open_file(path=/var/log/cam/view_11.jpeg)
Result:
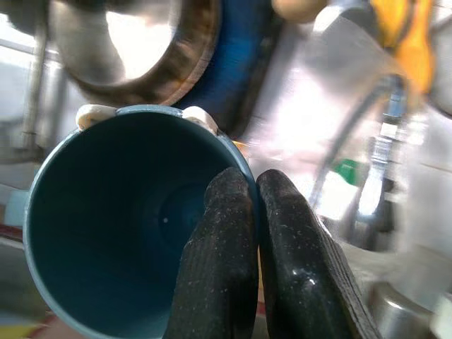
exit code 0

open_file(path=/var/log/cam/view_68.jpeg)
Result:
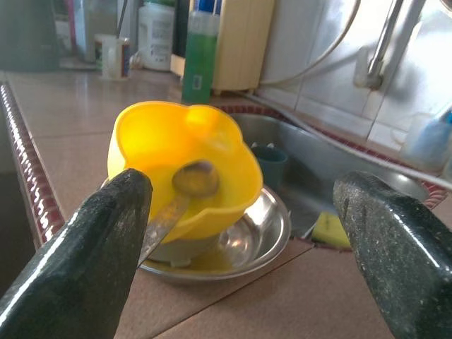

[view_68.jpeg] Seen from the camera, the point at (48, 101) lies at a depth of 468 mm.
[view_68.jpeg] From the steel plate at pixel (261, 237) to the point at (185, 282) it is 72 mm.
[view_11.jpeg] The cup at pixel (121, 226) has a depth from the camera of 155 mm.
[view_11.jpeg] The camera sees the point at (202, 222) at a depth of 68 mm.
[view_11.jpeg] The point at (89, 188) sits 130 mm from the camera.
